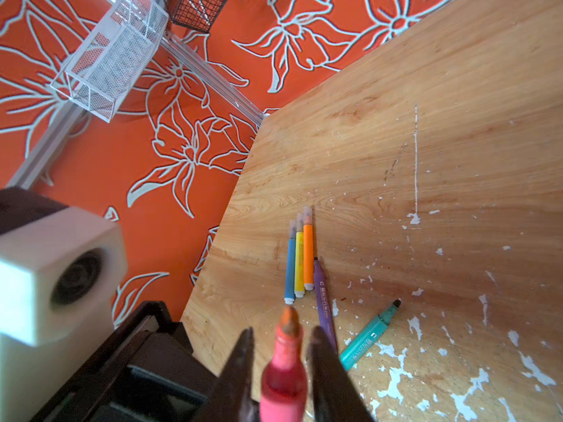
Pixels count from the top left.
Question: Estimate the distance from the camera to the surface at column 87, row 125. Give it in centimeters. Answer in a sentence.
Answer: The surface at column 87, row 125 sits about 57.4 centimetres away.

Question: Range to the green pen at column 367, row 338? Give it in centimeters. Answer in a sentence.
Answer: The camera is 24.8 centimetres from the green pen at column 367, row 338.

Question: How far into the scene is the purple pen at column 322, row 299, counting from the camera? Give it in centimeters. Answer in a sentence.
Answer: The depth is 31.1 centimetres.

